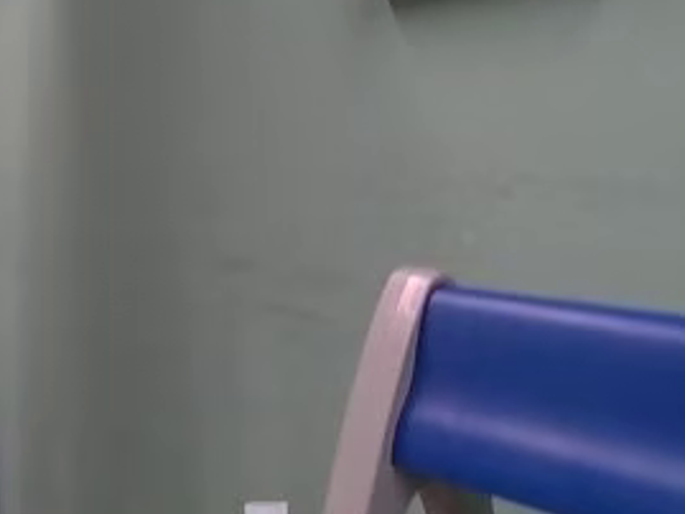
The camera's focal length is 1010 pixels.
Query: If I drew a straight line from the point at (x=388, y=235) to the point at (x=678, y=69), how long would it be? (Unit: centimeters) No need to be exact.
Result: ~31cm
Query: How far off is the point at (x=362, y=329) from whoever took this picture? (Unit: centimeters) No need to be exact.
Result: Around 98cm.
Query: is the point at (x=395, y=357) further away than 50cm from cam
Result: no
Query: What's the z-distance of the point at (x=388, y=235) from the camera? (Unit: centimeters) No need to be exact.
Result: It's 94cm away.
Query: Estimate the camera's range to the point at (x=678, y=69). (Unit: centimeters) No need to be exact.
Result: The depth is 73cm.
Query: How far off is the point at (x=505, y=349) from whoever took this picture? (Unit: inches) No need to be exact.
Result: Its depth is about 14in.
